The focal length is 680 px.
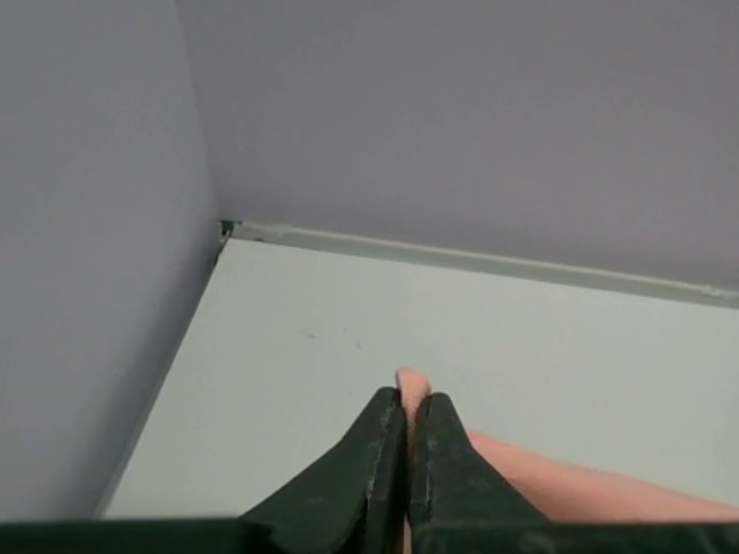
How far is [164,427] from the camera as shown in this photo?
0.653m

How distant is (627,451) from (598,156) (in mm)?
312

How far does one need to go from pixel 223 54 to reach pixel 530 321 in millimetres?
430

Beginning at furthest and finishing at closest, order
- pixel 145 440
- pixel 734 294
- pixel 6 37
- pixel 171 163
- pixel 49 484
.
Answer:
pixel 734 294, pixel 171 163, pixel 145 440, pixel 49 484, pixel 6 37

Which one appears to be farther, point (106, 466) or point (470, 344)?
point (470, 344)

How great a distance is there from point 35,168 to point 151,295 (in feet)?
0.752

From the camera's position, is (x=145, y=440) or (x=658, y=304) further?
(x=658, y=304)

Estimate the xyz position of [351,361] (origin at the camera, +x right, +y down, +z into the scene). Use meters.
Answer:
(-0.018, 0.089, 0.712)

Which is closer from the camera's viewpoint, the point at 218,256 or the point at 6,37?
the point at 6,37

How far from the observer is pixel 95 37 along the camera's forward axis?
0.564 m

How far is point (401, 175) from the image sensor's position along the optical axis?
78.1cm

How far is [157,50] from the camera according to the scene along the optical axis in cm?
66.6

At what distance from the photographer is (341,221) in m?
0.847

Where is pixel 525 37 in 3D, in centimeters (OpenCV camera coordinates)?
(14.8, -22.6, 64.1)

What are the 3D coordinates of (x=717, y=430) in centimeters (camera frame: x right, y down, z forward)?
(35.9, 15.8, 65.3)

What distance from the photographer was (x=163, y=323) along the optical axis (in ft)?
2.473

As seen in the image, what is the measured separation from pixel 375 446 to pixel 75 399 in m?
0.553

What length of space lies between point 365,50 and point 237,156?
0.208 meters

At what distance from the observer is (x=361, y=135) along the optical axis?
2.474 feet

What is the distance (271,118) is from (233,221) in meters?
0.168

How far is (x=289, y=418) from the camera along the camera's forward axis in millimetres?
660

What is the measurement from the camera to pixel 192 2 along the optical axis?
2.245ft

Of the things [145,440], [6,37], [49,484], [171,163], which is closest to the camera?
[6,37]
